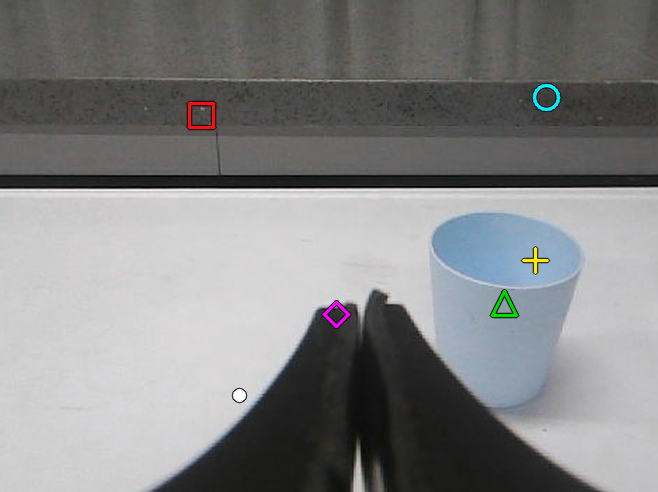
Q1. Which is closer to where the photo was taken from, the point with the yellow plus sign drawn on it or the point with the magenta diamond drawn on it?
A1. The point with the magenta diamond drawn on it

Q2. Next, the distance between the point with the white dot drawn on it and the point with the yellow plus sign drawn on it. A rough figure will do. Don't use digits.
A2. One hundred seventy-five millimetres

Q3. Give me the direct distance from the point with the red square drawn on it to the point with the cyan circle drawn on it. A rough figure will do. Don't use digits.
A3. Two hundred seventy-seven millimetres

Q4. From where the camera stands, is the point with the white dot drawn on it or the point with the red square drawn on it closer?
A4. The point with the white dot drawn on it

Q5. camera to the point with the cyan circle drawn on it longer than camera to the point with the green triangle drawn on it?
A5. Yep

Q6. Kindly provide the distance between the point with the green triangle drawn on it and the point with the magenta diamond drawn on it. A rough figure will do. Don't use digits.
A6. Two hundred thirteen millimetres

